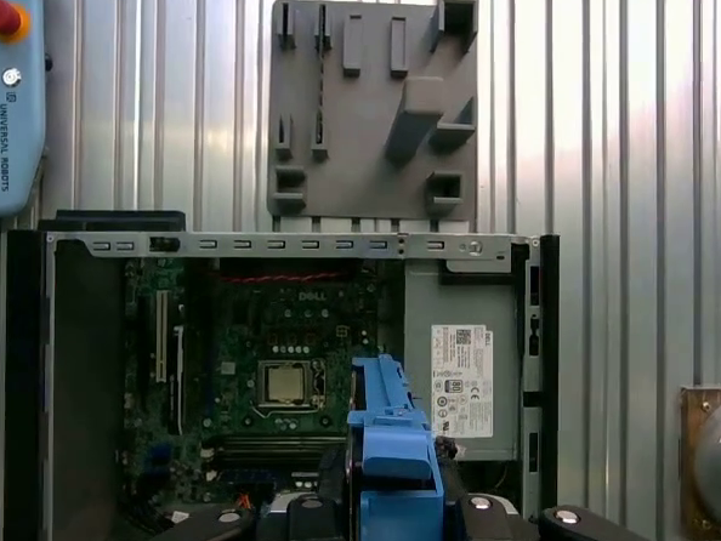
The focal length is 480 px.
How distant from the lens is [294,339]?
1.505 ft

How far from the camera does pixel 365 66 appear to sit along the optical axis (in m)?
0.479

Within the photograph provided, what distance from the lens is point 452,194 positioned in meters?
0.462

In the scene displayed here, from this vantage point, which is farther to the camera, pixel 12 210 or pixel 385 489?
pixel 12 210

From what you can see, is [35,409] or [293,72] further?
[293,72]

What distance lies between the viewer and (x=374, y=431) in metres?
0.133

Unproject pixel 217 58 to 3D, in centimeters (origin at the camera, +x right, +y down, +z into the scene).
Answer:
(-14.4, -21.4, 48.5)

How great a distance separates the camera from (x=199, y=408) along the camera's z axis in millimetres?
424

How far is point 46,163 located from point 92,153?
0.046 m

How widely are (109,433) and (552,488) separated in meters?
0.372

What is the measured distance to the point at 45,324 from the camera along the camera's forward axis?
306 mm

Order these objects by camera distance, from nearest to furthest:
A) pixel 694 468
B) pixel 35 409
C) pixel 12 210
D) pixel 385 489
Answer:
pixel 385 489
pixel 35 409
pixel 12 210
pixel 694 468

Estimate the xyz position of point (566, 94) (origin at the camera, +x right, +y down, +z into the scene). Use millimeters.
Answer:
(213, -183, 499)

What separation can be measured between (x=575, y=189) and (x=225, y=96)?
37.0 centimetres

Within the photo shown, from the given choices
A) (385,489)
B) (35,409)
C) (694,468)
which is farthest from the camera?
(694,468)

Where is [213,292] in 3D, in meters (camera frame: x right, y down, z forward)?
(-0.142, 0.022, 0.461)

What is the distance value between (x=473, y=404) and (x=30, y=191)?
433 mm

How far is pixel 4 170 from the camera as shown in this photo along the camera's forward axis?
17.02 inches

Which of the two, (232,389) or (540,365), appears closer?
(540,365)

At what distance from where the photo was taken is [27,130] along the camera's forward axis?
0.434 metres

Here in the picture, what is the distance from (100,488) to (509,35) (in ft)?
1.901

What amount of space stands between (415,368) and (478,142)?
27.2cm

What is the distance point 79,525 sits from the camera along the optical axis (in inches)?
14.03
